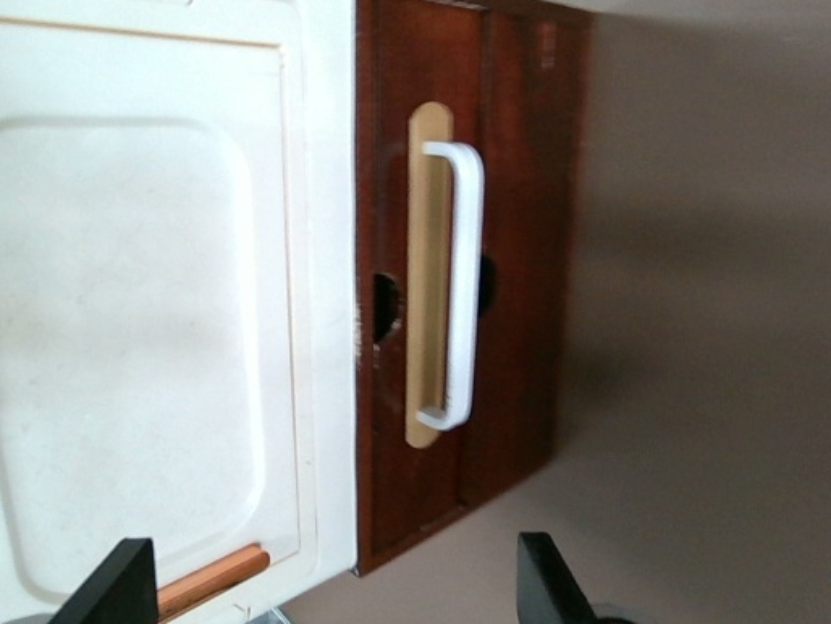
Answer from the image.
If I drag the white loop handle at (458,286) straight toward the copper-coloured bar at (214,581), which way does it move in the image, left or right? left
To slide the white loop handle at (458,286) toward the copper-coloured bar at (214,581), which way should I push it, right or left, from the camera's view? left
